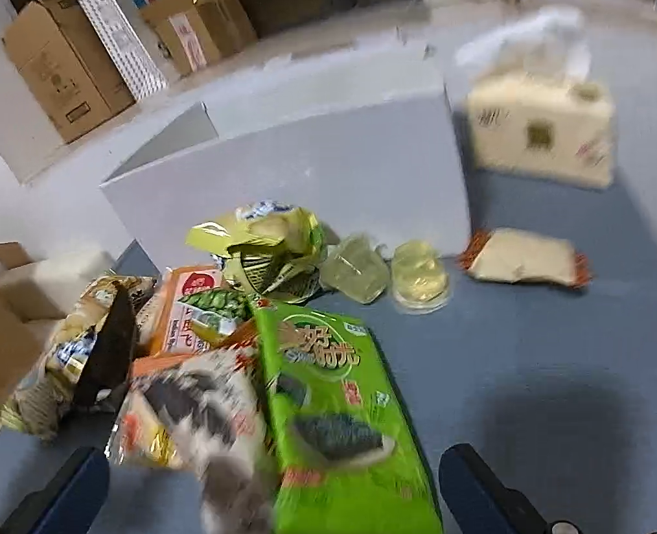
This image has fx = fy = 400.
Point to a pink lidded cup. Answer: not in this picture
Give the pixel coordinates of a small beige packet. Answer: x=522, y=264
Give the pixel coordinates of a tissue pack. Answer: x=536, y=133
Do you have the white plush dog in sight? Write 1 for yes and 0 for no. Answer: 0
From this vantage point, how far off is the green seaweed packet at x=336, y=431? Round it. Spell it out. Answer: fifteen centimetres
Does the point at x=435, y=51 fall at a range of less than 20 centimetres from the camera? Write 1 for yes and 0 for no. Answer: 0
